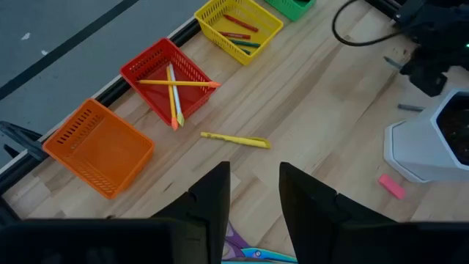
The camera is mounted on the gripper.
> How much do I need to move up or down, in my own frame, to center the gripper on the yellow pencil at (168, 70) in mm? Roughly is fine.
up 12
> In the image from the wrist camera, what shift lines the gripper up on the red slotted bin at (145, 68) in mm? Roughly is fine.
left 192, then up 17
> How far past the fingertips, in the pointing direction, is the red slotted bin at (145, 68) in mm? Roughly is fine. Digits only.
389
> fingertips to the yellow pen at (258, 142) under 800 mm? Return a boolean.
True
> Can you tell me the distance from the gripper's fingers to the orange slotted plastic bin at (98, 146) in mm? Roughly is fine. Digits only.
429
> The yellow pencil at (168, 70), left of the hand or right of it?
left
